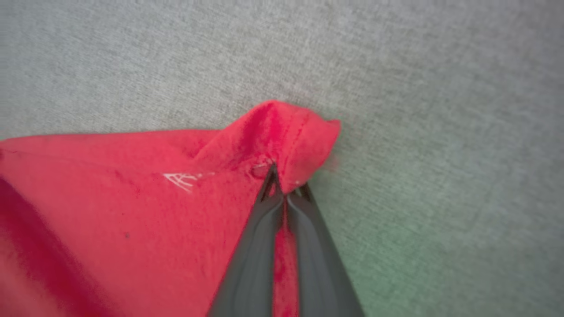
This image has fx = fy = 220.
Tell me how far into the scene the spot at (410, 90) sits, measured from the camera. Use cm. The camera is 8.4 centimetres from the spot at (410, 90).
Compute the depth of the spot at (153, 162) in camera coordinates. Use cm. The spot at (153, 162) sits about 10.2 centimetres away.
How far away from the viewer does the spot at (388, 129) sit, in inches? Roughly 3.4 inches from the viewpoint.
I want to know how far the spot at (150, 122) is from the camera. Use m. Maybe 0.106 metres.
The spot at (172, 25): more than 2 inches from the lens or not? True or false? true
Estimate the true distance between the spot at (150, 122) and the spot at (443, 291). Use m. The distance is about 0.154 metres.
